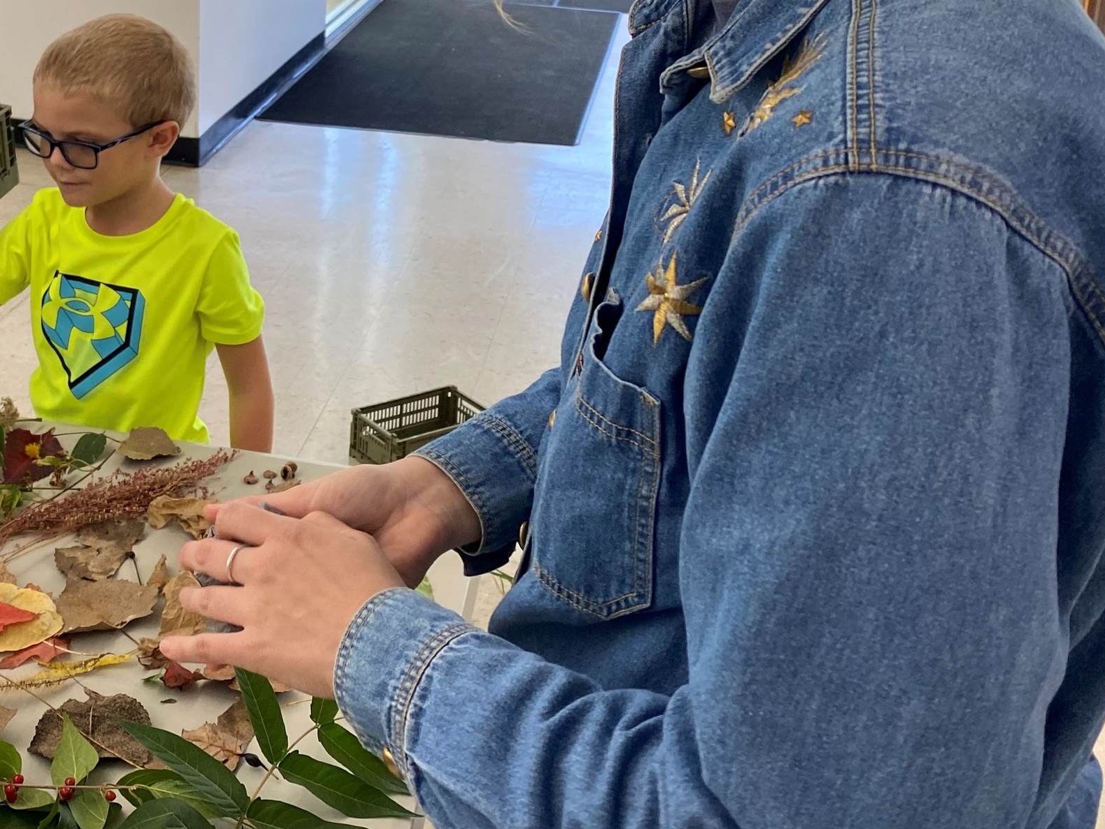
(1) How far into the scene is the denim cuff at pixel [392, 666], counting from the camera, in centimetres? Format: JSON
Solution: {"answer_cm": 95.5}
